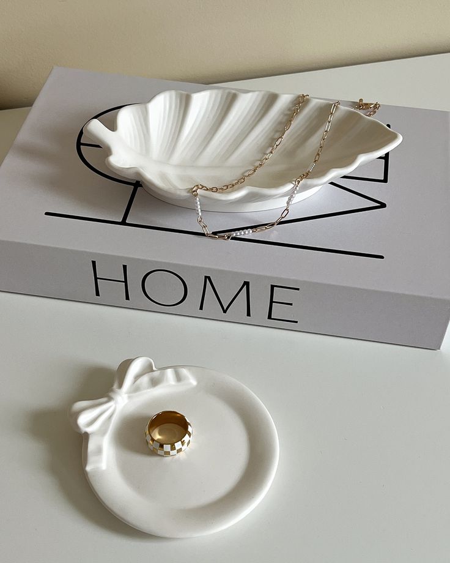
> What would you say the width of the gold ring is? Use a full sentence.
To fit around the gold ring, the fingers should spread 22 mm.
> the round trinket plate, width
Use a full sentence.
The estimated width of the round trinket plate is 97 mm.
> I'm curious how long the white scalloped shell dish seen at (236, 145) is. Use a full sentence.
Judging from the image, the white scalloped shell dish seen at (236, 145) is about 178 mm long.
